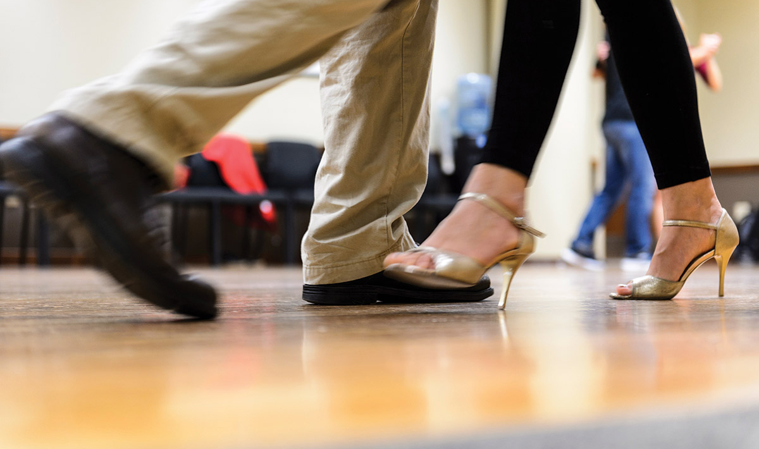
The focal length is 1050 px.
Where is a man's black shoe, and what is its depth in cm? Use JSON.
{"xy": [389, 293], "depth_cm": 177.7}
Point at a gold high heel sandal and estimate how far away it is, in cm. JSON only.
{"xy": [467, 265], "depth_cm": 161.2}
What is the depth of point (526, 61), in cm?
166.8
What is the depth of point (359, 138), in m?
1.776
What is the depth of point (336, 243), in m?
1.779
